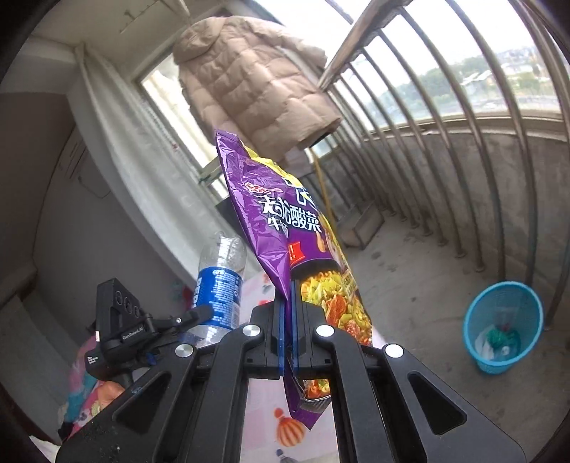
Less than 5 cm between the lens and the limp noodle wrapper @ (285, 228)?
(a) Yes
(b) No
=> b
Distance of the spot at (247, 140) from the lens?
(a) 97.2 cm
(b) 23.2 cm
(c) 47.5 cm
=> a
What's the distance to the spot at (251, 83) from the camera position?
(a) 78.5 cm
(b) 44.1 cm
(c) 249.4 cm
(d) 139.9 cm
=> a
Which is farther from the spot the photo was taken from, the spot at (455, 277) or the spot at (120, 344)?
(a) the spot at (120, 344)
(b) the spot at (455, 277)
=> b
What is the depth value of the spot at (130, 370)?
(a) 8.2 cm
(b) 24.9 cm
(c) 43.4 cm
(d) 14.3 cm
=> d
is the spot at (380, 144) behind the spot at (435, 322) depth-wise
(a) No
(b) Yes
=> b
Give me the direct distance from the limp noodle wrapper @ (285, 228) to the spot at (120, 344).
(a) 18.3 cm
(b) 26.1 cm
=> a
